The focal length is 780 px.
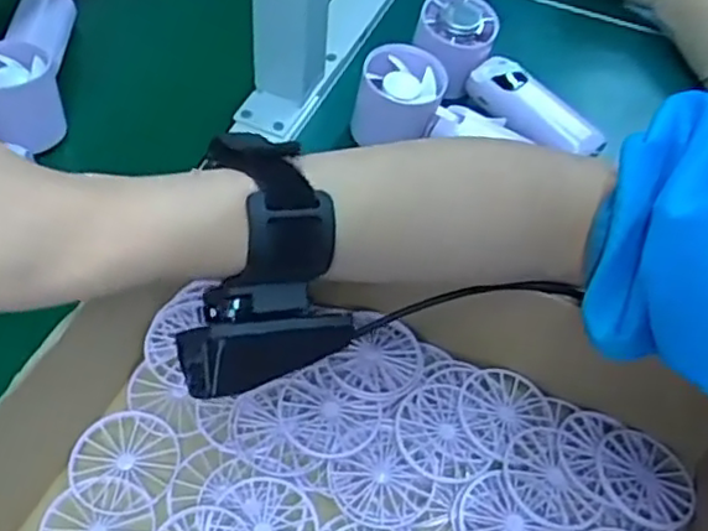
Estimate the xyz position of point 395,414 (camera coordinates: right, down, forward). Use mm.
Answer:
(20, 73, 387)

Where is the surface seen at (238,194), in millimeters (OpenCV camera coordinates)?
(-42, -26, 282)

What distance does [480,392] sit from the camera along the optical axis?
0.399 meters

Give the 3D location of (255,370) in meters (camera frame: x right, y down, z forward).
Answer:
(-0.038, 0.041, 0.303)

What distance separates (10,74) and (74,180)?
26.3 cm

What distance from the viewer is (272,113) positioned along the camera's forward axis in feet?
1.757

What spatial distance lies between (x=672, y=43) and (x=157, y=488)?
1.707ft

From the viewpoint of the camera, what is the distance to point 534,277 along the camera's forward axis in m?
0.352

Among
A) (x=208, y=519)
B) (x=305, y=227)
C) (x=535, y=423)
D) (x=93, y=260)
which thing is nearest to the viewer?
(x=93, y=260)

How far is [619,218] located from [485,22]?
0.868 feet

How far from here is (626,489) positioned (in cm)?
37.3

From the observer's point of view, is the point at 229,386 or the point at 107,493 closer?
the point at 229,386

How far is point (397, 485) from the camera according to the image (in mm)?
370

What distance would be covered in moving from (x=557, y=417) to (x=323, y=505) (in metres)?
0.126

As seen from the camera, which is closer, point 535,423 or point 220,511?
point 220,511

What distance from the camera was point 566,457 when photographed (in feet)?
1.252

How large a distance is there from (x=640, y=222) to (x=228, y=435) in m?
0.214

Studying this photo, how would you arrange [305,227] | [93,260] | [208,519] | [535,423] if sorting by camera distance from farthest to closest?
[535,423] → [208,519] → [305,227] → [93,260]

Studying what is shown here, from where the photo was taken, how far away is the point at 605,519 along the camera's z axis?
1.201 feet

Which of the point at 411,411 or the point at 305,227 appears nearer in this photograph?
the point at 305,227

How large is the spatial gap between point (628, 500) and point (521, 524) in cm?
5.4

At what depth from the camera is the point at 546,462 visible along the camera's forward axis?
0.379 meters

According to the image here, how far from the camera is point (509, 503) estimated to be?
0.367 m
